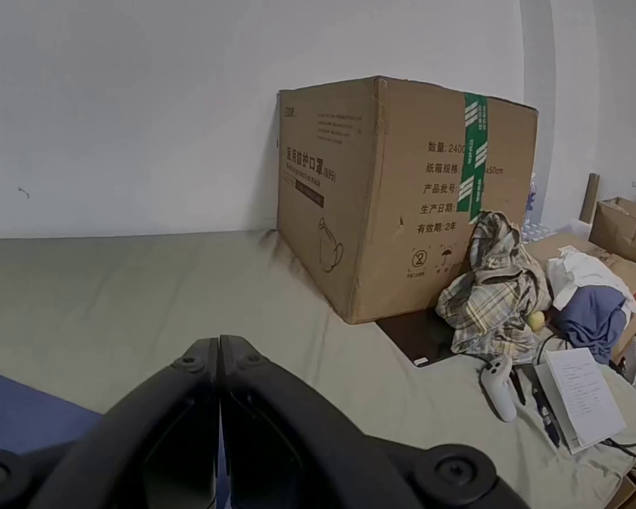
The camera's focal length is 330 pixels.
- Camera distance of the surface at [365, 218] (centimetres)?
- 62.7 cm or so.
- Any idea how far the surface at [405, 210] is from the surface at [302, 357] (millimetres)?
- Roughly 337 mm in a straight line.
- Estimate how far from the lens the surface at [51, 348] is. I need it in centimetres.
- I'd say 45.6 cm.
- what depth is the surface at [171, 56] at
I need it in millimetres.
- 828 mm or so.
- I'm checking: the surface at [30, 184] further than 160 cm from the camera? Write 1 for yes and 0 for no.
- 0
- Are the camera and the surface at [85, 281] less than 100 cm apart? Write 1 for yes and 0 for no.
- 1
